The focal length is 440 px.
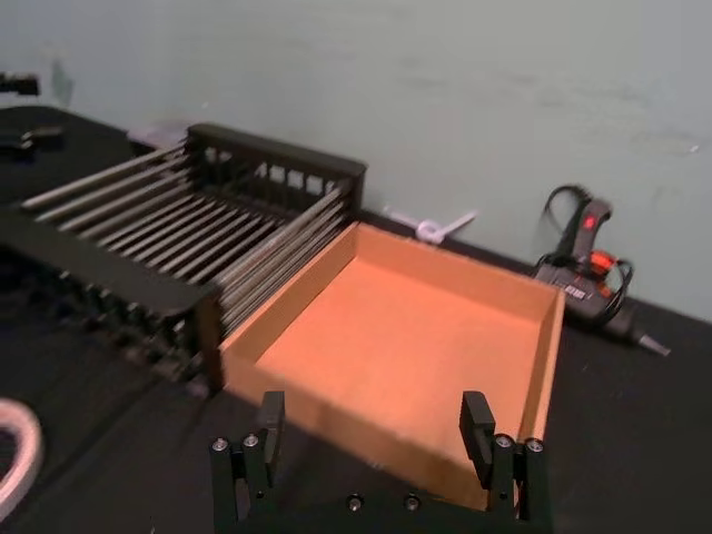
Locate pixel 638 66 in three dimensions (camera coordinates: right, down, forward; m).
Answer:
(0.220, -0.163, 0.341)

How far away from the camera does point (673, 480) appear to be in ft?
0.896

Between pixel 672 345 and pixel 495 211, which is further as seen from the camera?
pixel 495 211

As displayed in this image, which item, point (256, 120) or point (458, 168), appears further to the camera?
point (256, 120)

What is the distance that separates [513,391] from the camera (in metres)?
0.323

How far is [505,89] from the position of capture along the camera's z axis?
0.398 m

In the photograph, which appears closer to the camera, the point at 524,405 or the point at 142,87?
the point at 524,405

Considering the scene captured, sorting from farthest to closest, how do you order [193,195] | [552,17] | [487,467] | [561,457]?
[193,195] > [552,17] > [561,457] > [487,467]

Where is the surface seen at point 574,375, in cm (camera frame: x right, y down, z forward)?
(16.9, 8.0, 34.1)

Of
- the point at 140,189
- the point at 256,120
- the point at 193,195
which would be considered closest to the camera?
the point at 140,189

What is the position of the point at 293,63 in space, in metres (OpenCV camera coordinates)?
(-0.075, -0.241, 0.500)

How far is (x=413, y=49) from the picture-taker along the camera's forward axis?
0.423 meters

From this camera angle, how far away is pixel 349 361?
33.5cm

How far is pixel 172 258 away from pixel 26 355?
14.2 cm

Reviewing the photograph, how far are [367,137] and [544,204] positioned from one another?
204 mm

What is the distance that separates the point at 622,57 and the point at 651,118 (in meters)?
0.055

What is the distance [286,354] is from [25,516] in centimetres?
17.3

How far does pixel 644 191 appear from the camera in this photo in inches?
15.04

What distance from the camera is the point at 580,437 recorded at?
294 millimetres

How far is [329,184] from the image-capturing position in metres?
0.434

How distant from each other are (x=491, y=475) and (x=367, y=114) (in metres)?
0.416

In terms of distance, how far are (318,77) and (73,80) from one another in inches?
20.08

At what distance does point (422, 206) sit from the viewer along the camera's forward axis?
50.6 cm
